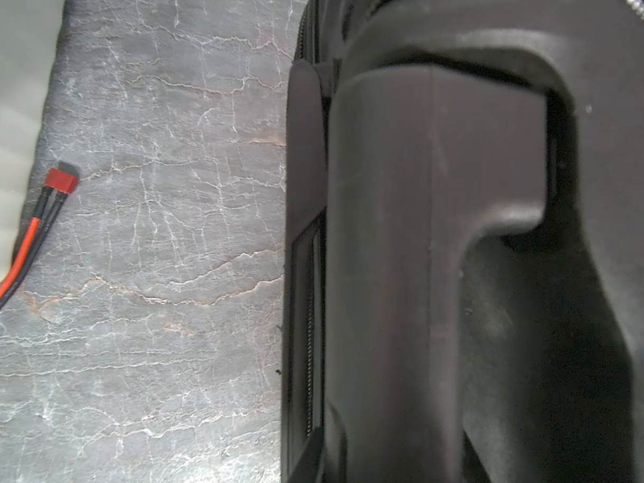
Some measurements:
Input: Depth reading at point x=186, y=469? Report lengths in cm. Number only.
Output: 25.5
Input: For my depth test, please say which of point x=226, y=428 and point x=633, y=106 is the farther object.
Output: point x=226, y=428
Input: Give the 3D distance separating point x=226, y=428 and point x=633, y=106. Report lengths in cm. Number only.
Output: 27.6
Input: From this vantage point, how far off is point x=35, y=298? Report lengths in cm. Number only.
Output: 25.0
Input: Quick one: depth of point x=494, y=34? Report lengths in cm. Number only.
Output: 6.3
Input: Compute the depth of point x=209, y=132 in camera coordinates. Report lengths in cm. Number only.
Output: 26.3
Input: At what distance from the camera does point x=82, y=379 appear? Report lengths in cm. Number only.
Output: 25.1
